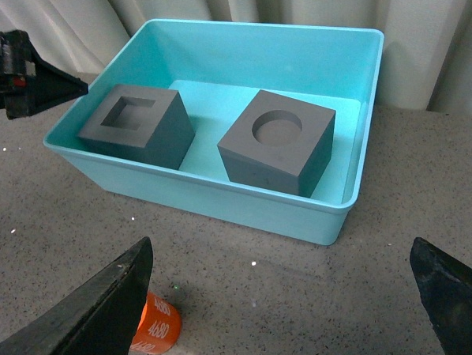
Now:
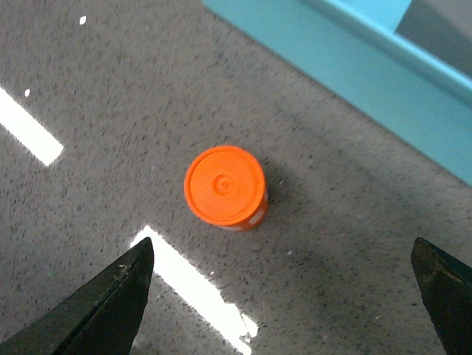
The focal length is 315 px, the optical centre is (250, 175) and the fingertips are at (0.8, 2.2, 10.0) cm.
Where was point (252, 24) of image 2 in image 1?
[136, 192]
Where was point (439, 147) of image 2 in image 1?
[289, 228]
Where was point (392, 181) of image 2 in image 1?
[268, 263]
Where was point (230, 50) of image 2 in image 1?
[129, 214]
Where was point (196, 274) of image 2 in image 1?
out of view
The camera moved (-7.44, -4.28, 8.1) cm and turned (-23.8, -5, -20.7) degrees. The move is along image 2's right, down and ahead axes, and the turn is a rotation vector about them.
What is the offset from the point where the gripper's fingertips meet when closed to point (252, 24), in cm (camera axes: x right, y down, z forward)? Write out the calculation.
In image 1: (136, 192)
Lens distortion: small
Without the rotation = (136, 192) rotated by (23.8, 5, 20.7) degrees = (183, 19)
Disparity in x = 183 − 252 = -69 px
Pixels from centre = 183 − 250 = -67 px
Depth = (focal length × move right − pixels from centre × move ahead) ÷ disparity = (315 × (-7.44) − (-67) × 8.1) ÷ (-69) = (-2343.6 − (-542.7)) ÷ (-69) = -1800.9 ÷ (-69) = 26.1 cm
Right of the camera = (x − centre x) × depth ÷ focal length = (252 − 250) × 26.1 ÷ 315 = 0.2 cm
Down from the camera = (y − centre y) × depth ÷ focal length = (24 − 175) × 26.1 ÷ 315 = -12.5 cm
Offset = (right, down, depth) − fingertips = (0.2, -12.5, 26.1) − (0.8, 2.2, 10.0) = (-0.6, -14.7, 16.1) cm
Between the fingers? no
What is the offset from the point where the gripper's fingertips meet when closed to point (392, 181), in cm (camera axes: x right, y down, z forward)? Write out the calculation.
In image 1: (268, 263)
Lens distortion: small
Without the rotation = (268, 263) rotated by (23.8, 5, 20.7) degrees = (286, 138)
Disparity in x = 286 − 392 = -106 px
Pixels from centre = 286 − 250 = 36 px
Depth = (focal length × move right − pixels from centre × move ahead) ÷ disparity = (315 × (-7.44) − 36 × 8.1) ÷ (-106) = (-2343.6 − 291.6) ÷ (-106) = -2635.2 ÷ (-106) = 24.9 cm
Right of the camera = (x − centre x) × depth ÷ focal length = (392 − 250) × 24.9 ÷ 315 = 11.2 cm
Down from the camera = (y − centre y) × depth ÷ focal length = (181 − 175) × 24.9 ÷ 315 = 0.5 cm
Offset = (right, down, depth) − fingertips = (11.2, 0.5, 24.9) − (0.8, 2.2, 10.0) = (10.4, -1.7, 14.9) cm
Between the fingers? no
